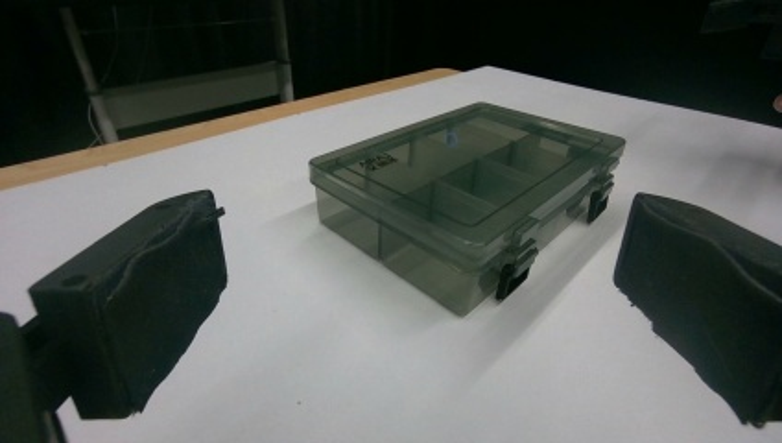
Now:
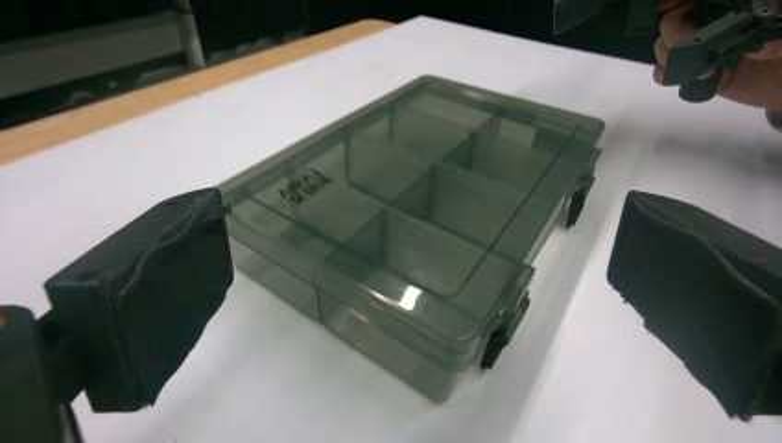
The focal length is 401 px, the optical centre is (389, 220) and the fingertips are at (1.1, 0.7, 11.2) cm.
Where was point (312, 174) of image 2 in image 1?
[384, 156]
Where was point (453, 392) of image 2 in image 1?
[472, 310]
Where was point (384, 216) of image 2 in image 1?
[433, 184]
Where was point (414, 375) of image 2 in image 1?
[445, 296]
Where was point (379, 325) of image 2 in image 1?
[421, 244]
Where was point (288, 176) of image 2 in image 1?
[367, 155]
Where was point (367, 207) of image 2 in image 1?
[422, 178]
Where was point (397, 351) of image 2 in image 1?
[433, 272]
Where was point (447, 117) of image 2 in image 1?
[493, 131]
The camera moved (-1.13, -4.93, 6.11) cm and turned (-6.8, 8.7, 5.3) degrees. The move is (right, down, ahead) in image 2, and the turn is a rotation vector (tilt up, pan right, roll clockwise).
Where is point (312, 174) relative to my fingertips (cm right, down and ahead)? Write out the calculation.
In image 1: (384, 156)
Lens distortion: small
With the camera's turn undone = (384, 156) rotated by (6.8, -8.7, -5.3) degrees = (313, 108)
Parallax in y = 108 − 174 = -66 px
Pixels from centre = 108 − 220 = -112 px
Depth = (focal length × move down − pixels from centre × move ahead) ÷ parallax = (401 × (-4.93) − (-112) × 6.11) ÷ (-66) = (-1976.93 − (-684.32)) ÷ (-66) = -1292.61 ÷ (-66) = 19.6 cm
Right of the camera = (x − centre x) × depth ÷ focal length = (312 − 389) × 19.6 ÷ 401 = -3.8 cm
Down from the camera = (y − centre y) × depth ÷ focal length = (174 − 220) × 19.6 ÷ 401 = -2.2 cm
Offset = (right, down, depth) − fingertips = (-3.8, -2.2, 19.6) − (1.1, 0.7, 11.2) = (-4.9, -2.9, 8.4) cm
Between the fingers? no
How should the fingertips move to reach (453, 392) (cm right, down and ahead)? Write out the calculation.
In image 1: (472, 310)
Lens distortion: small
With the camera's turn undone = (472, 310) rotated by (6.8, -8.7, -5.3) degrees = (415, 255)
Parallax in y = 255 − 392 = -137 px
Pixels from centre = 255 − 220 = 35 px
Depth = (focal length × move down − pixels from centre × move ahead) ÷ parallax = (401 × (-4.93) − 35 × 6.11) ÷ (-137) = (-1976.93 − 213.85) ÷ (-137) = -2190.78 ÷ (-137) = 16.0 cm
Right of the camera = (x − centre x) × depth ÷ focal length = (453 − 389) × 16.0 ÷ 401 = 2.6 cm
Down from the camera = (y − centre y) × depth ÷ focal length = (392 − 220) × 16.0 ÷ 401 = 6.9 cm
Offset = (right, down, depth) − fingertips = (2.6, 6.9, 16.0) − (1.1, 0.7, 11.2) = (1.5, 6.2, 4.8) cm
Between the fingers? no
